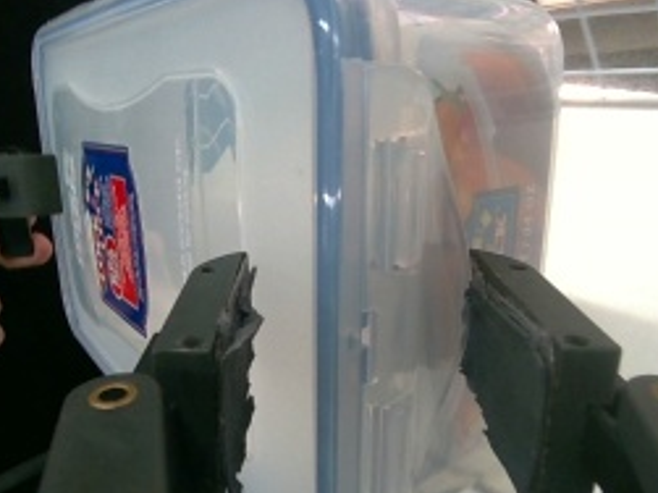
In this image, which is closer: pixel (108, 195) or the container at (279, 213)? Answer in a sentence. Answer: I'd say the container at (279, 213).
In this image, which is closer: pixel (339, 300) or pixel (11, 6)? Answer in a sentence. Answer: I'd say pixel (339, 300).
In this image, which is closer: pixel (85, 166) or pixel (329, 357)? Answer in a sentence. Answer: I'd say pixel (329, 357).
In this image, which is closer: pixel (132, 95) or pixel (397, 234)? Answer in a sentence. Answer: I'd say pixel (397, 234).
